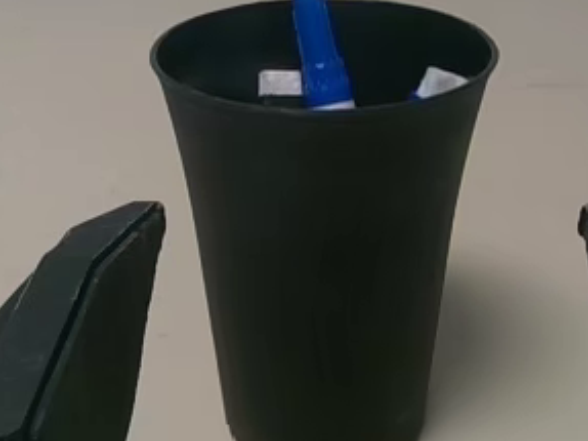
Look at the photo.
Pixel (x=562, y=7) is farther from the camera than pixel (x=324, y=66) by 389 millimeters.
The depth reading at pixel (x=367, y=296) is 192 millimeters.
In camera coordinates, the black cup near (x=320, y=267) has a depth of 183 millimeters.
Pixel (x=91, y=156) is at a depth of 400 millimeters.
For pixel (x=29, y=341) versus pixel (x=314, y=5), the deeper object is pixel (x=314, y=5).
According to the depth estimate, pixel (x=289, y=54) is 227 millimeters from the camera.
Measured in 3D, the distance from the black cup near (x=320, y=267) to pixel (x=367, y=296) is 16 millimeters.
